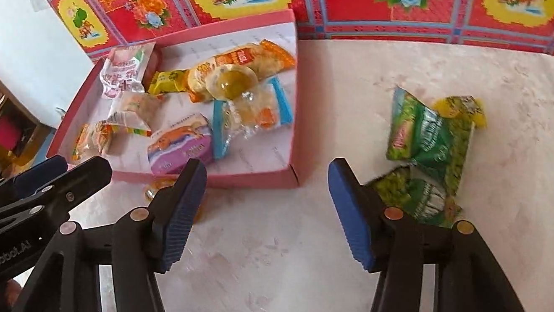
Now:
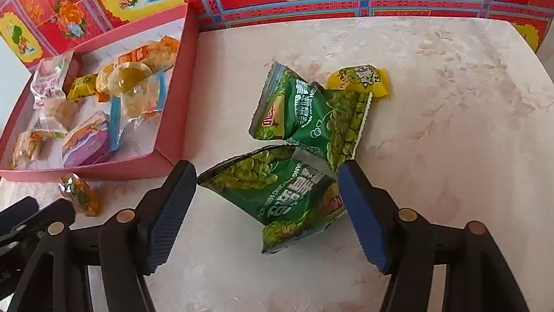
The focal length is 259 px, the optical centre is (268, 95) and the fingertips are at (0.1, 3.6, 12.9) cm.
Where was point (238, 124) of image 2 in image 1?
[352, 142]
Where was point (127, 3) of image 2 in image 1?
[222, 1]
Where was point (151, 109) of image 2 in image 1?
[270, 120]
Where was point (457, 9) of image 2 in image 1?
[529, 44]
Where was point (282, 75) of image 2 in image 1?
[404, 100]
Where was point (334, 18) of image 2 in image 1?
[429, 43]
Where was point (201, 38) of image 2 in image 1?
[301, 46]
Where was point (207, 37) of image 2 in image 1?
[307, 46]
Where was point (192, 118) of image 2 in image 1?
[306, 131]
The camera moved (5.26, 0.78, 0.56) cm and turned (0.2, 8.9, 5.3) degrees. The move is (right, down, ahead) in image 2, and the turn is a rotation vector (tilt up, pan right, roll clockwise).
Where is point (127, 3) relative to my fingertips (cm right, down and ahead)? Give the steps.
In image 1: (222, 1)
Lens distortion: too large to triangulate
Depth by eye: about 21.8 cm
Right of the camera: about -14.1 cm
Down from the camera: about -9.1 cm
Offset = (right, down, depth) - fingertips = (-14.1, -9.1, 21.8) - (0.1, 3.6, 12.9) = (-14.2, -12.7, 8.9) cm
Between the fingers? no
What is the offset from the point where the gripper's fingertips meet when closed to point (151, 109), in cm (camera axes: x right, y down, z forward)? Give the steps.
In image 1: (270, 120)
Lens distortion: too large to triangulate
Depth by eye: about 15.5 cm
Right of the camera: about -7.6 cm
Down from the camera: about 0.9 cm
Offset = (right, down, depth) - fingertips = (-7.6, 0.9, 15.5) - (0.1, 3.6, 12.9) = (-7.7, -2.7, 2.6) cm
Between the fingers? no
